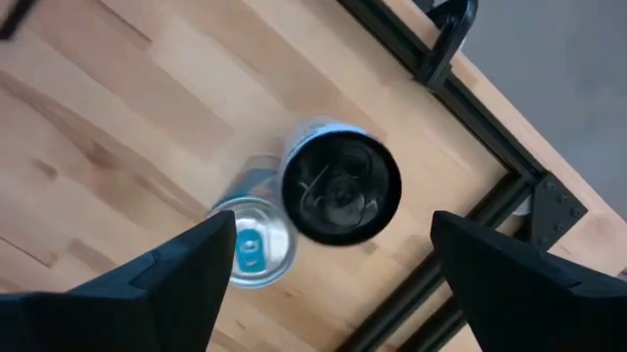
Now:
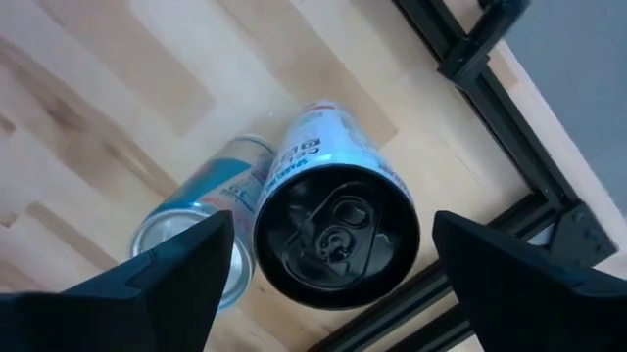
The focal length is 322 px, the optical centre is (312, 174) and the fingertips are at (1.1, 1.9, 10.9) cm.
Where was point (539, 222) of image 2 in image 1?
[518, 195]
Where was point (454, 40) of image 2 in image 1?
[421, 55]
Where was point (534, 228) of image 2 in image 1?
[515, 201]
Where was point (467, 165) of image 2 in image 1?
[450, 156]
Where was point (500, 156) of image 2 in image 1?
[475, 145]
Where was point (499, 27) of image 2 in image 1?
[454, 41]
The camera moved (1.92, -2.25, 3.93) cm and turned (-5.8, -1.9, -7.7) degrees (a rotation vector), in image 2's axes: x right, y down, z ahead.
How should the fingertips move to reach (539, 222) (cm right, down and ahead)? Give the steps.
In image 1: (518, 195)
Lens distortion: small
Without the rotation = (518, 195) rotated by (5.8, 1.9, 7.7) degrees = (529, 191)
Shift in y = 191 - 222 = -31 px
Pixels from centre = 191 - 174 = 17 px
Depth = (focal length * move down - pixels from centre * move ahead) / shift = (322 * (-2.25) - 17 * 3.93) / (-31) = (-724.5 - 66.81) / (-31) = -791.31 / (-31) = 25.5 cm
Right of the camera: about 18.3 cm
Down from the camera: about 3.9 cm
Offset = (right, down, depth) - fingertips = (18.3, 3.9, 25.5) - (1.1, 1.9, 10.9) = (17.2, 2.0, 14.6) cm
Between the fingers? no
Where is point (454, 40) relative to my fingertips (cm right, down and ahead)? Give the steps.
In image 1: (421, 55)
Lens distortion: small
Without the rotation = (421, 55) rotated by (5.8, 1.9, 7.7) degrees = (456, 32)
Shift in y = 32 - 40 = -8 px, too small to triangulate
Estimated depth: about 21.6 cm
Right of the camera = (x - centre x) * depth / focal length = (454 - 312) * 21.6 / 322 = 9.5 cm
Down from the camera = (y - centre y) * depth / focal length = (40 - 174) * 21.6 / 322 = -9.0 cm
Offset = (right, down, depth) - fingertips = (9.5, -9.0, 21.6) - (1.1, 1.9, 10.9) = (8.4, -10.9, 10.7) cm
Between the fingers? no
